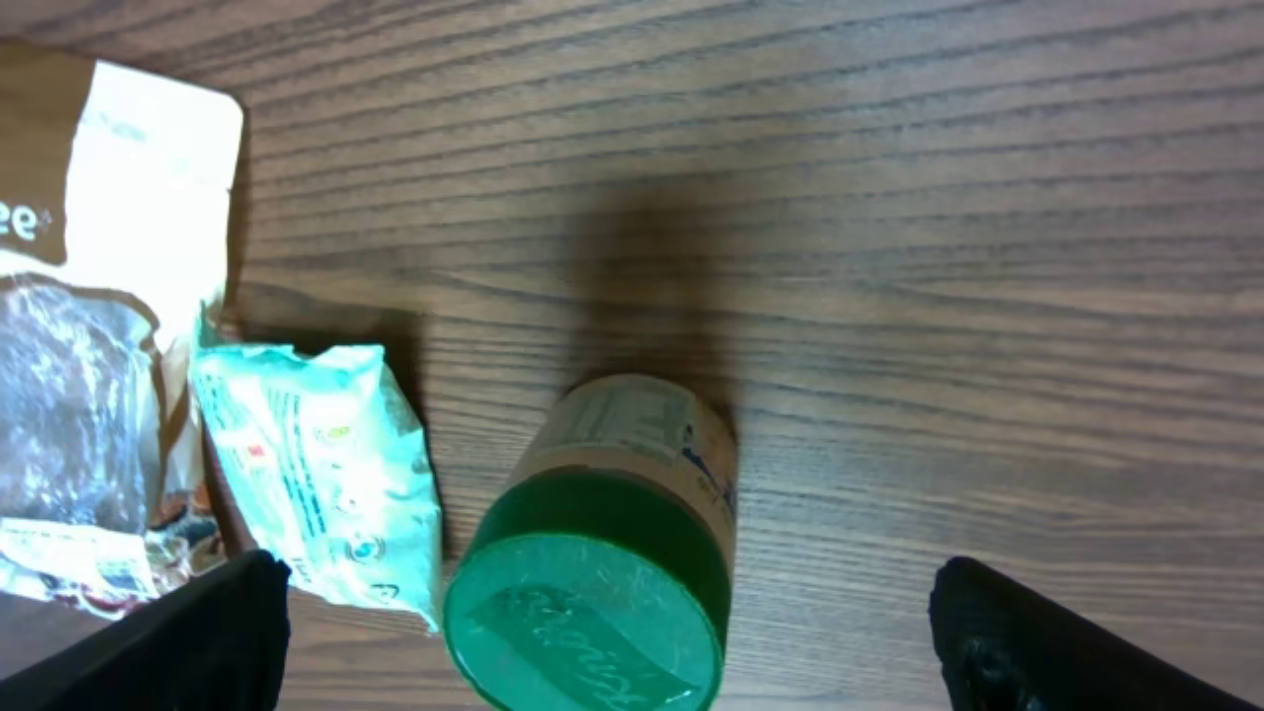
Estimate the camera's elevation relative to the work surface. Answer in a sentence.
The lens's height over the work surface is 19 centimetres.
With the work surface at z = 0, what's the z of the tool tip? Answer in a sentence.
The fingertips are 11 centimetres off the work surface.
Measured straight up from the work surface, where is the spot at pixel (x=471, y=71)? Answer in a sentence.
Relative to the work surface, the height of the spot at pixel (x=471, y=71) is 0 centimetres.
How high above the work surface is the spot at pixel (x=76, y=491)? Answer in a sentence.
The spot at pixel (x=76, y=491) is 3 centimetres above the work surface.
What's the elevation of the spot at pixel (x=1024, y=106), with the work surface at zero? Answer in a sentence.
Measured up from the work surface, the spot at pixel (x=1024, y=106) is at 0 centimetres.
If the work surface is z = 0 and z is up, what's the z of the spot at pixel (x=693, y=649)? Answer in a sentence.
Measured up from the work surface, the spot at pixel (x=693, y=649) is at 9 centimetres.
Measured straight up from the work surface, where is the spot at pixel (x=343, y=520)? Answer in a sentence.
Measured up from the work surface, the spot at pixel (x=343, y=520) is at 3 centimetres.
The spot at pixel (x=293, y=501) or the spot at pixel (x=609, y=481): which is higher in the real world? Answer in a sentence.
The one that's higher is the spot at pixel (x=609, y=481).
